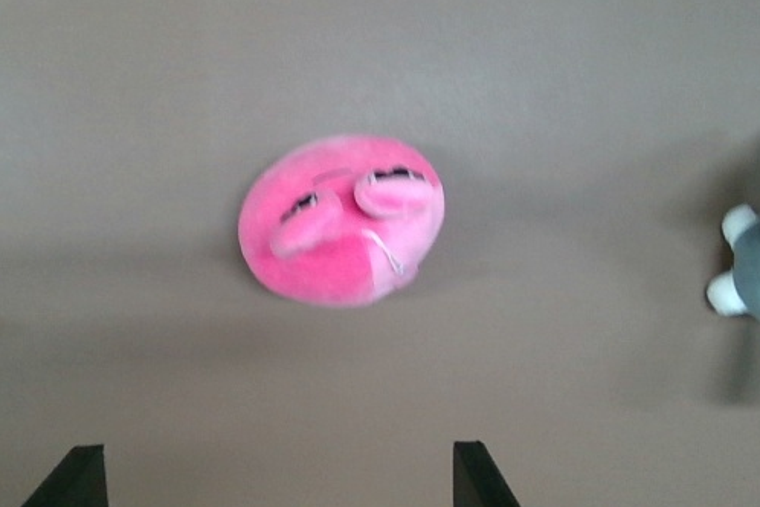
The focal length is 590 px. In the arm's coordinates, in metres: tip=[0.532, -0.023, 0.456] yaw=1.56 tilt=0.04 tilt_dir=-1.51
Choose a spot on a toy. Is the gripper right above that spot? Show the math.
Toy: at (331, 234)
Spot straight below the gripper: (323, 242)
Offset right in the picture: about 0.011 m
Offset up in the picture: about 0.022 m
Picture right, in the arm's axes = (cos(yaw), sin(yaw)) = (cos(1.56), sin(1.56)) = (0.011, 1.000)
Picture up, in the arm's axes = (-sin(yaw), cos(yaw)) = (-1.000, 0.011)
Move = offset right * picture right + offset up * picture up = 0.011 * (0.011, 1.000) + 0.022 * (-1.000, 0.011) = (-0.022, 0.011) m
Target = tip + move = (0.532, -0.023) + (-0.022, 0.011) = (0.510, -0.012) m
Distance to move = sqrt((-0.022)^2 + 0.011^2) = 0.025 m
Lined up (within 0.02 m)? 0.025 >= 0.02, so no
